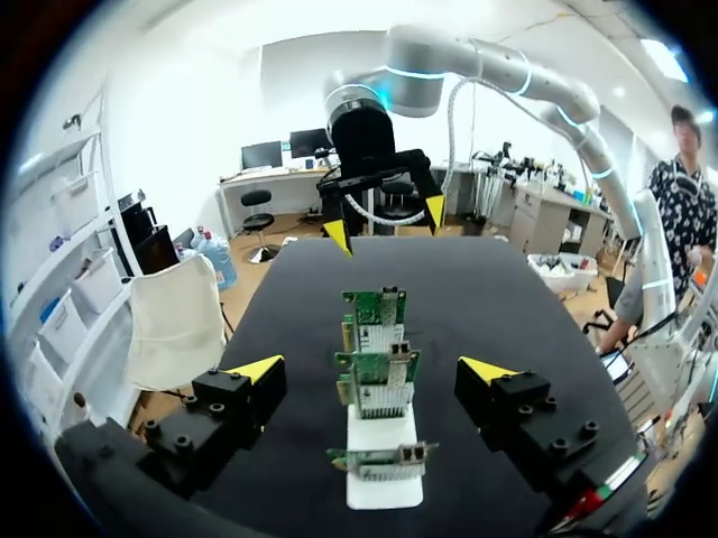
* **pixel [445, 152] camera depth:** 2.5 meters
* **camera proximity pixel [521, 428] vs pixel [279, 156]:** pixel [521, 428]
* **pixel [420, 364]-to-pixel [460, 121] depth gap:** 2.0 meters
* **pixel [281, 231] depth:** 2.7 meters
* **Distance (pixel [279, 156], pixel [436, 426]):** 3.1 meters
